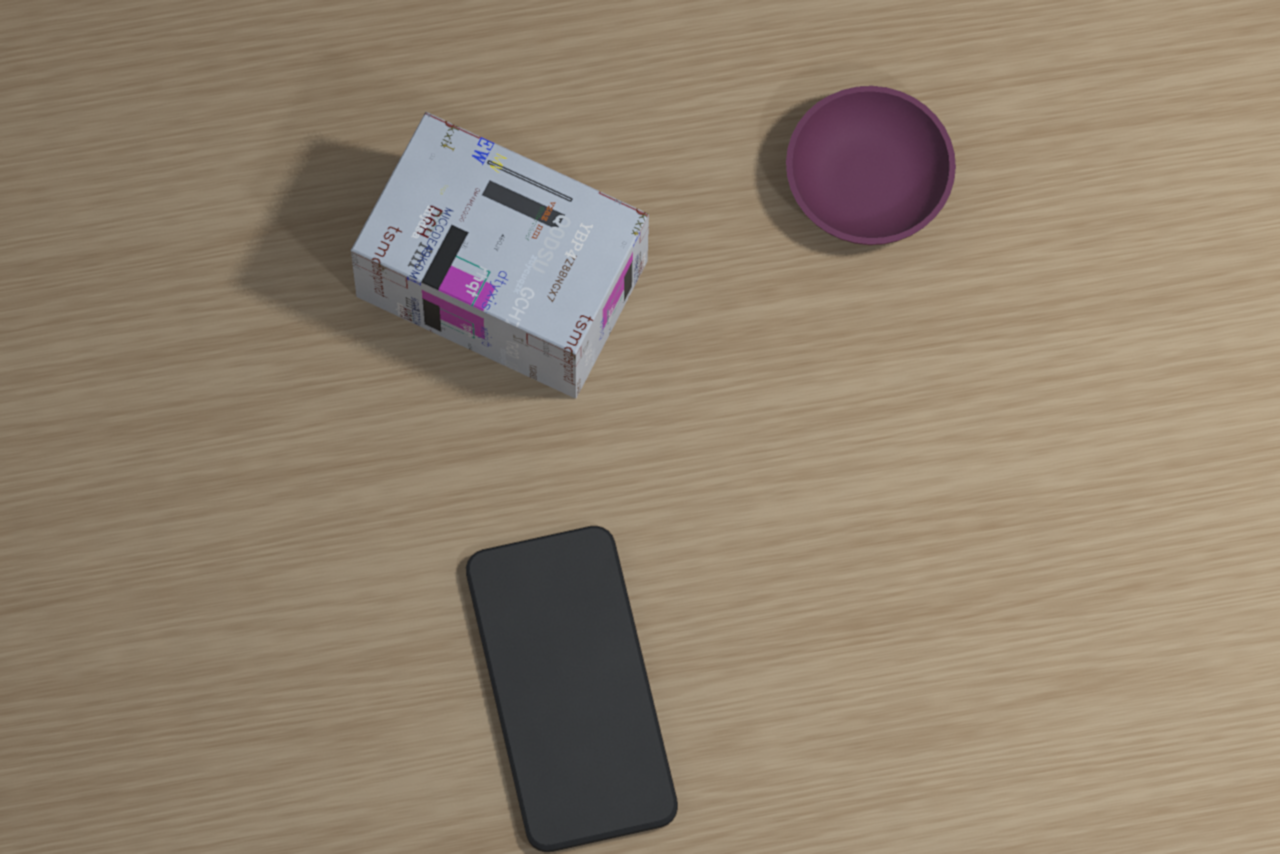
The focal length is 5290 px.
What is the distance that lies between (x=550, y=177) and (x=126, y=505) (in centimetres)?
25.5

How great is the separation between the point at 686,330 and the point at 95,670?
32.6 centimetres

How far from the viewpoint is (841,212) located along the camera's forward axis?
2.56 metres

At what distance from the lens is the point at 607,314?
250.6cm

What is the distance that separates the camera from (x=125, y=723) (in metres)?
2.48

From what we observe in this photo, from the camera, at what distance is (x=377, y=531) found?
2507 millimetres

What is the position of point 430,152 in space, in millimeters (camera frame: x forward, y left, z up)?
(2498, 99, 130)

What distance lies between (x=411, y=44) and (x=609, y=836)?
41.2cm

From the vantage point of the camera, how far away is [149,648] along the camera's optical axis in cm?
248.8

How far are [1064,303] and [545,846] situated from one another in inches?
14.49

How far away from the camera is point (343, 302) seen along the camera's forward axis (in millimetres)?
2544

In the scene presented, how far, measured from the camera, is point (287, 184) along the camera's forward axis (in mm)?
2563

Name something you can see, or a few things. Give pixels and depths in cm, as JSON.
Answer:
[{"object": "bowl", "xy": [870, 165], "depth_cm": 256.5}]

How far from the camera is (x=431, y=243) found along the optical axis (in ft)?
8.15

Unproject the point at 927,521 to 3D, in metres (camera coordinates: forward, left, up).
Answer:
(2.512, -0.137, -0.045)
